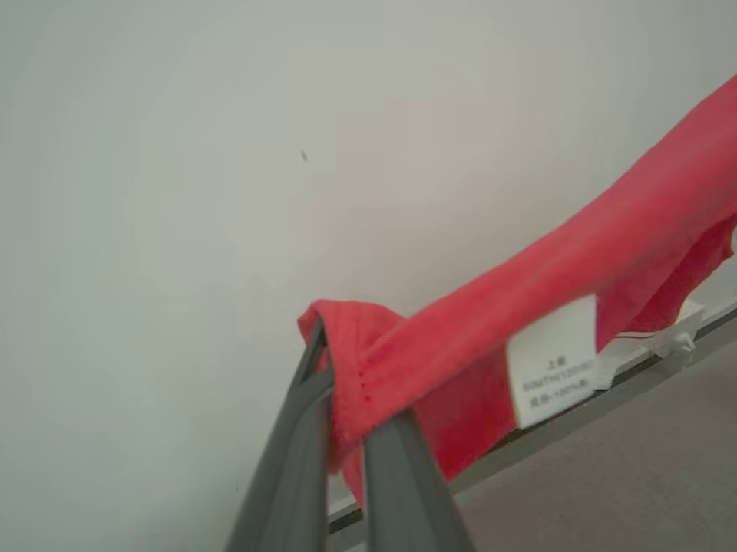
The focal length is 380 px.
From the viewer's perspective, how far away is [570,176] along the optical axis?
0.417 meters

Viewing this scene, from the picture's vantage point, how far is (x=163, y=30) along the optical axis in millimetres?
292

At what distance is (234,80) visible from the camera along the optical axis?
0.976 ft

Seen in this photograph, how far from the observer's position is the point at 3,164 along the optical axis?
27.5 centimetres

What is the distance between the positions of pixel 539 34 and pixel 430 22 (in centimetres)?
9.9

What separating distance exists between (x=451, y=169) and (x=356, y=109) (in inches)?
4.41

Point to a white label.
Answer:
[550, 360]

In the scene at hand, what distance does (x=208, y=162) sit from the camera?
314mm

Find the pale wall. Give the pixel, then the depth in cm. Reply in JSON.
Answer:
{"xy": [75, 191], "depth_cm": 29.6}

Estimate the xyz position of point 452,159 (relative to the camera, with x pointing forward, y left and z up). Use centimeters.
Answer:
(37.3, -8.2, 11.4)

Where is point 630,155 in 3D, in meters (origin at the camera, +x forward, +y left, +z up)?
(0.425, -0.285, 0.132)

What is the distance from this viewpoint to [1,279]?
31.0 cm

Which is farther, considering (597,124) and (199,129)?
(597,124)

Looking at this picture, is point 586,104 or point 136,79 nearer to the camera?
point 136,79

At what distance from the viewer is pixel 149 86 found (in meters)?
0.293

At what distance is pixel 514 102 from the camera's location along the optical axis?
1.196 ft

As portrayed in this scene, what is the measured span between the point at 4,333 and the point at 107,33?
0.303 m

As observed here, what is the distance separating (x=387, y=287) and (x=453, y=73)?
0.216 m

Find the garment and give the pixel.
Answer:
(620,238)
